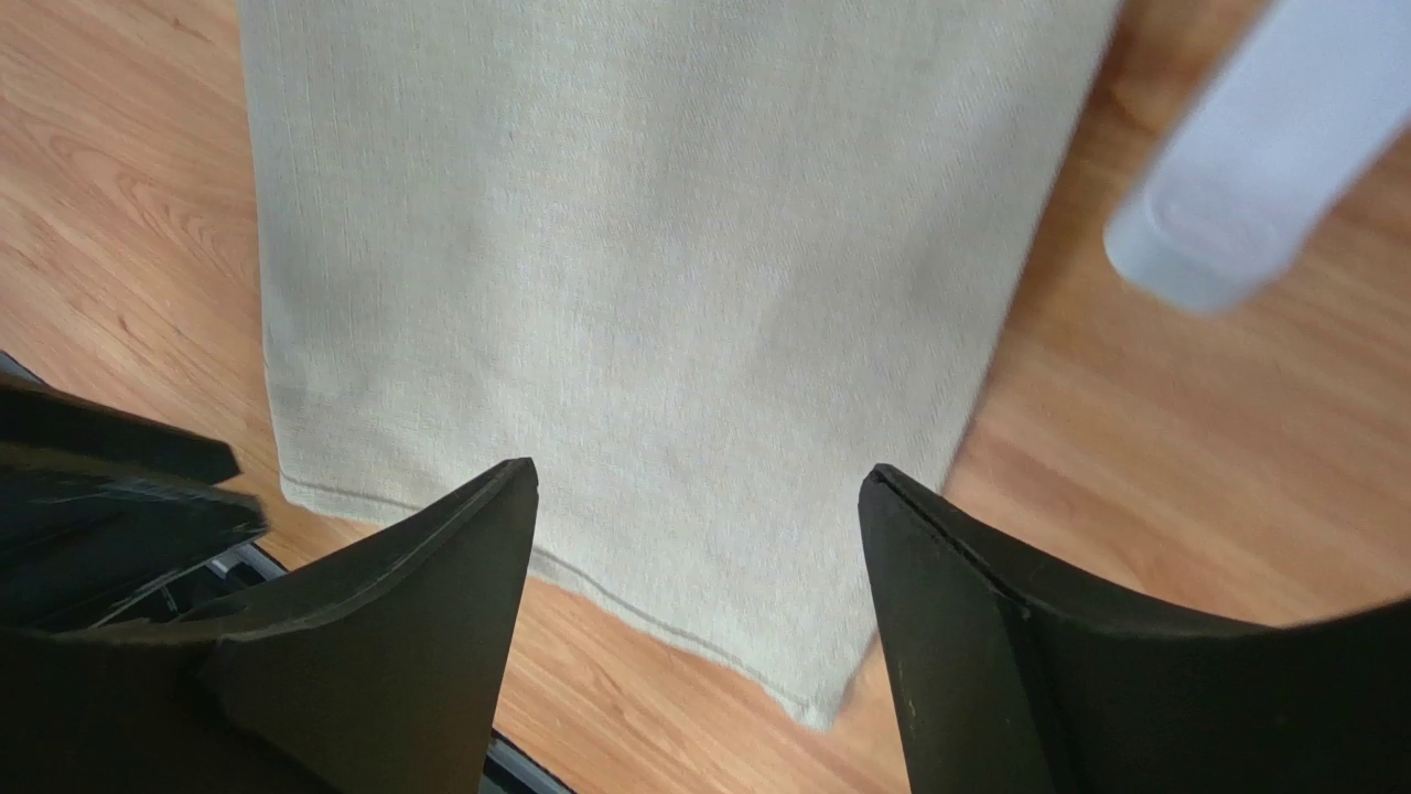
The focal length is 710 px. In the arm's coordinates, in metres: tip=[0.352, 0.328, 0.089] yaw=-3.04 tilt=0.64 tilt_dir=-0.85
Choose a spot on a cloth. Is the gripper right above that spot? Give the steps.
Cloth: at (648, 218)
Spot straight below the gripper: (791, 370)
Gap right in the picture ≈ -0.046 m
Gap up in the picture ≈ 0.042 m
Picture right, in the arm's axes = (cos(yaw), sin(yaw)) = (cos(-3.04), sin(-3.04)) = (-0.995, -0.101)
Picture up, in the arm's axes = (-sin(yaw), cos(yaw)) = (0.101, -0.995)
Move = gap right × picture right + gap up × picture up = -0.046 × (-0.995, -0.101) + 0.042 × (0.101, -0.995) = (0.050, -0.037) m
New position = tip + move = (0.352, 0.328) + (0.050, -0.037) = (0.402, 0.291) m
Length of the move = √(0.050² + (-0.037)²) = 0.062 m
Lined up (within 0.02 m)? 0.062 ≥ 0.02, so no
